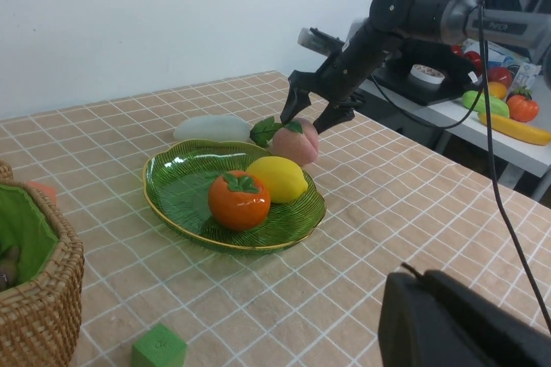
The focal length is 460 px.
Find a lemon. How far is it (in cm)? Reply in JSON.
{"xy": [277, 171], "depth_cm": 62.8}
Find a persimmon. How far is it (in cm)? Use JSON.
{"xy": [238, 194], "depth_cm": 56.4}
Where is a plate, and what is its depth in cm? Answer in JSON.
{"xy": [182, 171], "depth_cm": 67.1}
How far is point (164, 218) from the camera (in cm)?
55.2
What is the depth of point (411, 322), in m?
0.093
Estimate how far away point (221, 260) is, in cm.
56.5
